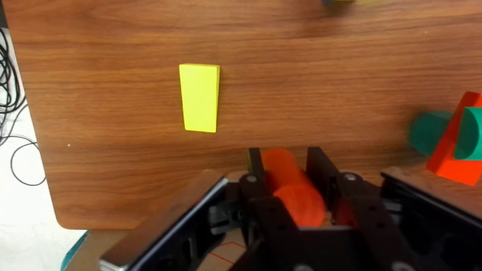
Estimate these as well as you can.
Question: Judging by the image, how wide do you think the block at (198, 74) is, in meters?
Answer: 0.030

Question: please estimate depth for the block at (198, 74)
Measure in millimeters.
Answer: 223

